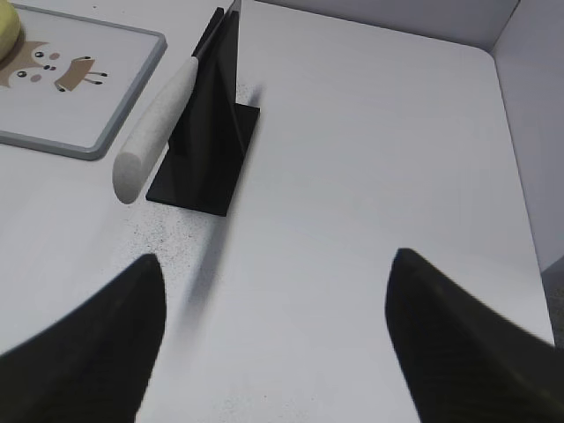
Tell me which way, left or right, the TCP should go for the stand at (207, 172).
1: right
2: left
2: left
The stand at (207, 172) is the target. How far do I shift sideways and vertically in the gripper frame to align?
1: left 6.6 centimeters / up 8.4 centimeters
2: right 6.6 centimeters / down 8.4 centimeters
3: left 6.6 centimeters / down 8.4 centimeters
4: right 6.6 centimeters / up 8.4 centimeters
3: left 6.6 centimeters / down 8.4 centimeters
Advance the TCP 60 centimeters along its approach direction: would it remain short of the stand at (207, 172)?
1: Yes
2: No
2: No
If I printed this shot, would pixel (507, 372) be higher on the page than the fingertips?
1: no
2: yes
1: no
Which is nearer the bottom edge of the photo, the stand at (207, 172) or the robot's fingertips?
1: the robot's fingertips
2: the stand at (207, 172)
1: the robot's fingertips
